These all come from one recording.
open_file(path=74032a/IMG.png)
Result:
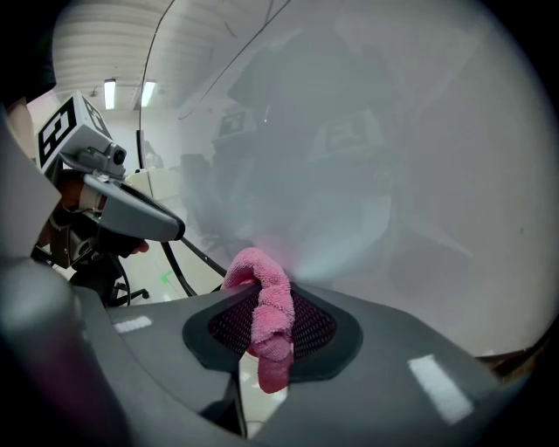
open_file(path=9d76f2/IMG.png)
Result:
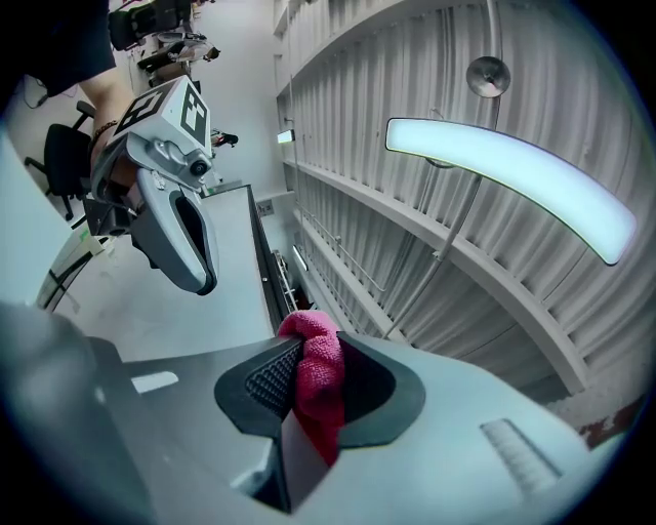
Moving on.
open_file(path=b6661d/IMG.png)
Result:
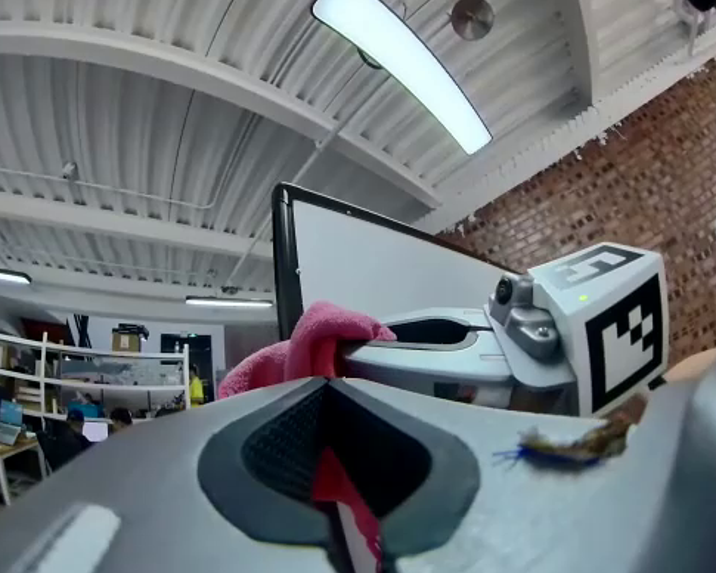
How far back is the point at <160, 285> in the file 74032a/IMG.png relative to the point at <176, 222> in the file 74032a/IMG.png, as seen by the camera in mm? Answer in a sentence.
Depth-wise, the point at <160, 285> in the file 74032a/IMG.png exceeds the point at <176, 222> in the file 74032a/IMG.png by 870 millimetres.

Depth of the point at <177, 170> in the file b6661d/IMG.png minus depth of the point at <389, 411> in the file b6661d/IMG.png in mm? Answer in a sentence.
Compared with the point at <389, 411> in the file b6661d/IMG.png, the point at <177, 170> in the file b6661d/IMG.png is farther from the lens by 1176 millimetres.

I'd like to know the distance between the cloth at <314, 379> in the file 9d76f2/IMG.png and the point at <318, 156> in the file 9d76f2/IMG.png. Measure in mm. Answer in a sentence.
The distance of the cloth at <314, 379> in the file 9d76f2/IMG.png from the point at <318, 156> in the file 9d76f2/IMG.png is about 3098 millimetres.

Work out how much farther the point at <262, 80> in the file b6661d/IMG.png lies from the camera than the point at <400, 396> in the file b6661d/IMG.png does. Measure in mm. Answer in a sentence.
The offset in depth of the point at <262, 80> in the file b6661d/IMG.png relative to the point at <400, 396> in the file b6661d/IMG.png is 795 millimetres.

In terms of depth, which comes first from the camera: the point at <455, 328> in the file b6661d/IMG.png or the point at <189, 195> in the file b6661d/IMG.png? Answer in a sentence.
Between the point at <455, 328> in the file b6661d/IMG.png and the point at <189, 195> in the file b6661d/IMG.png, the one that comes first in depth is the point at <455, 328> in the file b6661d/IMG.png.

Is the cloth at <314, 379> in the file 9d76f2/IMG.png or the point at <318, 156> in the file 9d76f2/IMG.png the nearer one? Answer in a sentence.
Comparing the cloth at <314, 379> in the file 9d76f2/IMG.png with the point at <318, 156> in the file 9d76f2/IMG.png, the nearer to the camera is the cloth at <314, 379> in the file 9d76f2/IMG.png.

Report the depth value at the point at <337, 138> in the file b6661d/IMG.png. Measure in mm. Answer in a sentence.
The point at <337, 138> in the file b6661d/IMG.png has a depth from the camera of 1268 millimetres.

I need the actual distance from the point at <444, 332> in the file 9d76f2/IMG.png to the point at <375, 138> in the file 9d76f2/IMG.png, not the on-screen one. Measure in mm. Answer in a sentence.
The actual distance between the point at <444, 332> in the file 9d76f2/IMG.png and the point at <375, 138> in the file 9d76f2/IMG.png is close to 2092 millimetres.

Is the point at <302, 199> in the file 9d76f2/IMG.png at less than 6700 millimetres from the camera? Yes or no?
yes

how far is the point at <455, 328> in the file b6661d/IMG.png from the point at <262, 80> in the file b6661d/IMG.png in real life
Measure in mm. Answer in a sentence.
The point at <262, 80> in the file b6661d/IMG.png and the point at <455, 328> in the file b6661d/IMG.png are 1507 millimetres apart.

